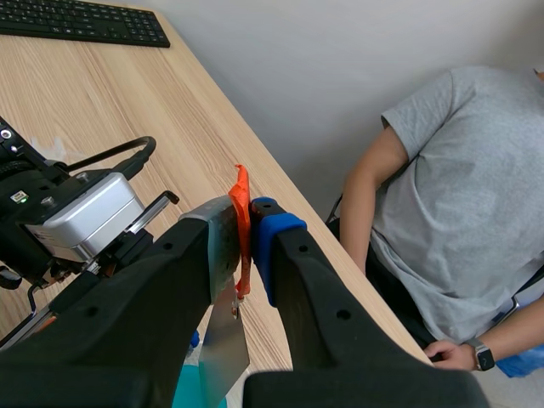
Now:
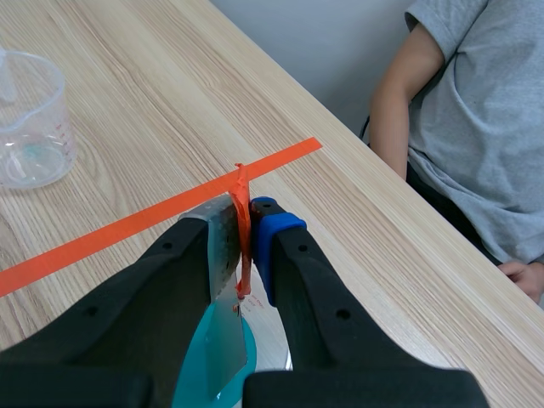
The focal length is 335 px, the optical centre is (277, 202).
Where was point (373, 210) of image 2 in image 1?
hidden
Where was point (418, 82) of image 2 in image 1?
[385, 173]
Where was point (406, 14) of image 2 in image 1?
[382, 116]
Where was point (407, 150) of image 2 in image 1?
[370, 232]
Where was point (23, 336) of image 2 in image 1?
hidden
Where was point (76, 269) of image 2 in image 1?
hidden
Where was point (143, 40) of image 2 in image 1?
[159, 119]
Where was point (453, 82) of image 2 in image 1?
[413, 180]
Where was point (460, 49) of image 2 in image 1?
[421, 153]
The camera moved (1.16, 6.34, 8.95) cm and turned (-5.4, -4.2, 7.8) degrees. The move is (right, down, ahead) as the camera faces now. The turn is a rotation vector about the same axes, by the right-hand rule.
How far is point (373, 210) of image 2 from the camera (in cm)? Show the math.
Match in image 1: hidden, so can't triangulate
Depth ≈ 39.0 cm
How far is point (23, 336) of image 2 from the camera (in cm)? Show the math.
Match in image 1: hidden, so can't triangulate
Depth ≈ 23.2 cm
